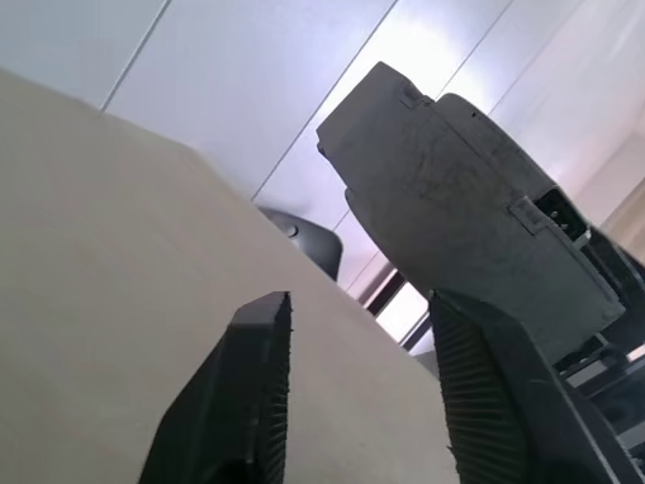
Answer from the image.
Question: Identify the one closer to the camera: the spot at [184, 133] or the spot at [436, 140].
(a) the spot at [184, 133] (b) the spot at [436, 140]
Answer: b

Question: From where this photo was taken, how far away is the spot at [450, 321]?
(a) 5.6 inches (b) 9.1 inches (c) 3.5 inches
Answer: c

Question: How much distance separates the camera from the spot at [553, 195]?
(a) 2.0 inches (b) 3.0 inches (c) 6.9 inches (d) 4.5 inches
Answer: d

